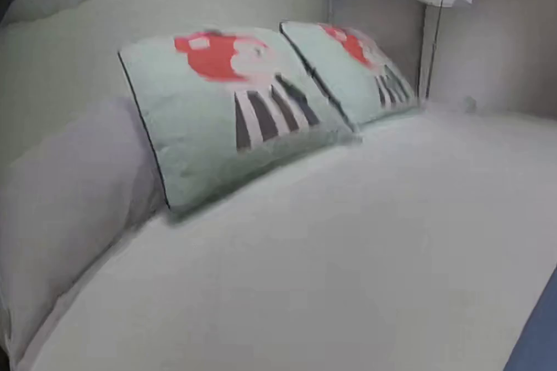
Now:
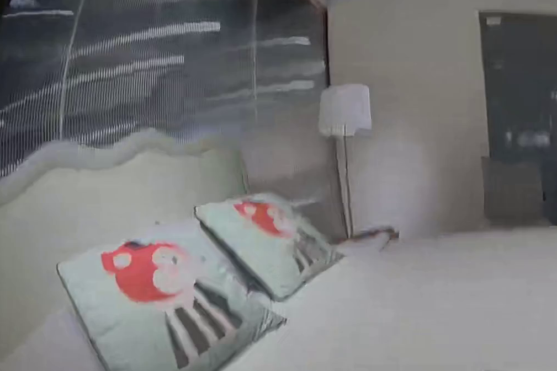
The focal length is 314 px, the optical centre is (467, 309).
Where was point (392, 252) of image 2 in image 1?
[479, 116]
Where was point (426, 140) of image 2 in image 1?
[523, 32]
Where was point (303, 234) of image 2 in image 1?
[390, 73]
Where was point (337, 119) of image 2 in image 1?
out of view
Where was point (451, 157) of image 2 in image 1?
[544, 56]
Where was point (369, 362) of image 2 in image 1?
[458, 180]
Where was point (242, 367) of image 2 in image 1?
[306, 166]
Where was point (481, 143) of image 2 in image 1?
out of view
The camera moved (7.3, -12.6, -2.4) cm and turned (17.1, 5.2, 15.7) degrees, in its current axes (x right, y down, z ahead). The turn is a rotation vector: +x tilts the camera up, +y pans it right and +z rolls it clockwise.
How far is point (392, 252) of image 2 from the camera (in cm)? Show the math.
Same point in image 1: (479, 116)
Lens distortion: too large to triangulate
Depth ≈ 110.1 cm
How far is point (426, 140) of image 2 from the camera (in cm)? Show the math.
Same point in image 1: (523, 32)
Lens distortion: too large to triangulate
Depth ≈ 247.4 cm
